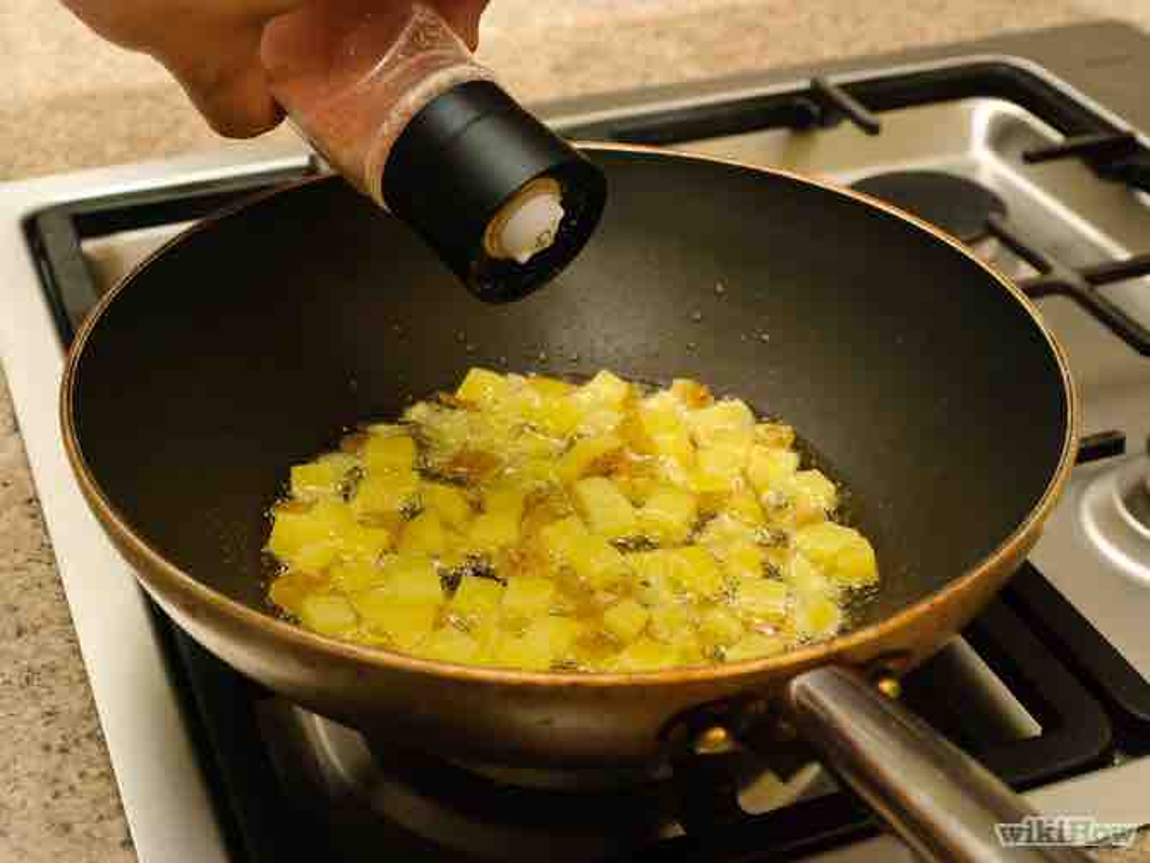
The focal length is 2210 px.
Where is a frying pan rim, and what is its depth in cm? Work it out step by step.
Location: (568, 678)
Endpoints: (95, 506), (1063, 479)
Apparent span = √((1063 - 95)² + (506 - 479)²) = 968 px
True span ≈ 24.7 cm
Depth = focal length · true span / apparent span = 2210 · 24.7 / 968 = 56.4 cm
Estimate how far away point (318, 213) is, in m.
0.770
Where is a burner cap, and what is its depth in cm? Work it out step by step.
Location: (938, 199)
Endpoints: (852, 184), (1004, 213)
Apparent span = √((1004 - 852)² + (213 - 184)²) = 155 px
True span ≈ 6.2 cm
Depth = focal length · true span / apparent span = 2210 · 6.2 / 155 = 88.4 cm
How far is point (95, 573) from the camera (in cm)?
68.7
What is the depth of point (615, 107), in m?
0.942
